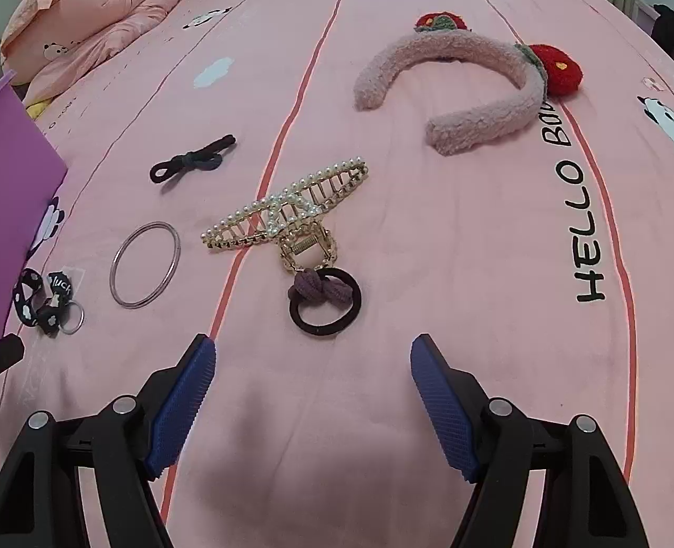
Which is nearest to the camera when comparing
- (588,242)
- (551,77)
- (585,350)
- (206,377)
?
(206,377)

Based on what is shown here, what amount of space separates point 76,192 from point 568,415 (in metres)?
0.495

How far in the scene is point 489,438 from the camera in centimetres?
6.8

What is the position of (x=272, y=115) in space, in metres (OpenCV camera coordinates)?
(-0.055, -0.140, 0.258)

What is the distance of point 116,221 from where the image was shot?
0.790 ft

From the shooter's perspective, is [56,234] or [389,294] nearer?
[389,294]

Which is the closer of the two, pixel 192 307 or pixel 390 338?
pixel 390 338

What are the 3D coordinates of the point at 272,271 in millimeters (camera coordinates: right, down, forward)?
(-38, -1, 187)

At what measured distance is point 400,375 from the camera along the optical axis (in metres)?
0.149

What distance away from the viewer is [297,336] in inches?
6.58

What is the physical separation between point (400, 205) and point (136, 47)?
2.964ft

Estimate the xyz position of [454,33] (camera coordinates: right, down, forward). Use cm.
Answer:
(11.9, -22.8, 23.2)

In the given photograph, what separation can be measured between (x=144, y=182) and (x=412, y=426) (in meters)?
0.292

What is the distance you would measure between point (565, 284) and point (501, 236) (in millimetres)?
48

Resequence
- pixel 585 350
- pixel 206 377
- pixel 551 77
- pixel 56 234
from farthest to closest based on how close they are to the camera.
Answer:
pixel 56 234, pixel 551 77, pixel 585 350, pixel 206 377

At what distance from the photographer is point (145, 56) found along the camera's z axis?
1.637 ft

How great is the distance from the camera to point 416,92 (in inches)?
9.37

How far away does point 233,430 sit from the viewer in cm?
14.9

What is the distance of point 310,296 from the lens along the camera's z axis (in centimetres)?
16.8

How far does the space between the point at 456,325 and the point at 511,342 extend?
31 millimetres

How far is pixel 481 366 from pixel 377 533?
95 millimetres

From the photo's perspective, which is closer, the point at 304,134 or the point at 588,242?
the point at 588,242

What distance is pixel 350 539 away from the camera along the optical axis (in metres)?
0.115
